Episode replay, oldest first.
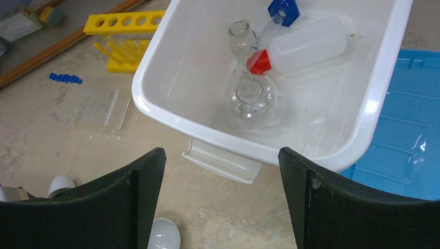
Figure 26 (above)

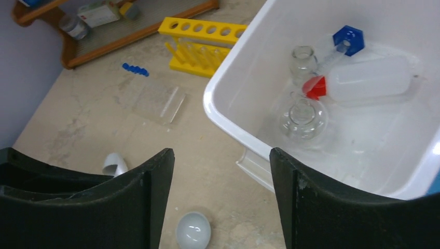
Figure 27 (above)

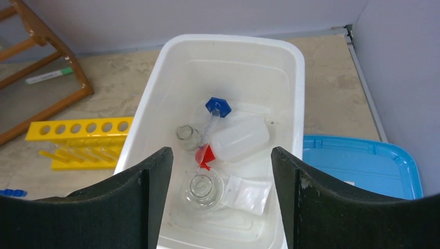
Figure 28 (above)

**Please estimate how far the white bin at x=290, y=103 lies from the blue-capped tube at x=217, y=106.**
approximately 18.2cm

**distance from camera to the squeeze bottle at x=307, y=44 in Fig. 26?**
approximately 33.8cm

